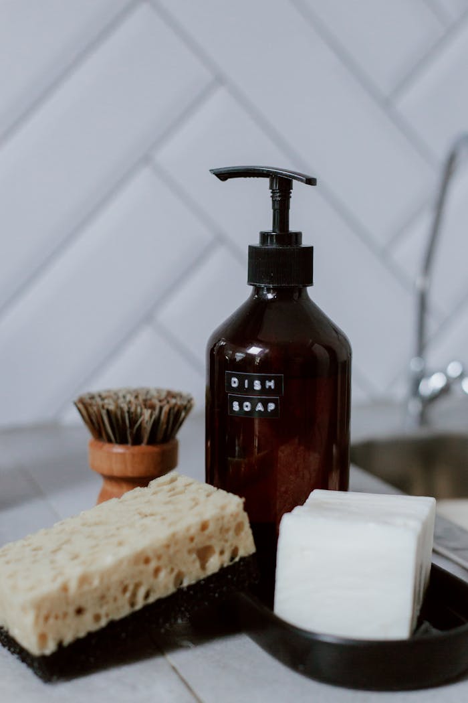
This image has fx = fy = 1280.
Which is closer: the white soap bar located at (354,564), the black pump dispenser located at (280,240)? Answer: the white soap bar
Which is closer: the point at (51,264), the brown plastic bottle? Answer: the brown plastic bottle
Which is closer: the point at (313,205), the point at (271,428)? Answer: the point at (271,428)
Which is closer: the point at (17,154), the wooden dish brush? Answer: the wooden dish brush
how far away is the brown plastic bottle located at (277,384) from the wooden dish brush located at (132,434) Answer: 3.9 inches
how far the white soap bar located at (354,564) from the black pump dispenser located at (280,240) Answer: 6.7 inches
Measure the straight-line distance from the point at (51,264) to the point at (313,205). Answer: 7.9 inches
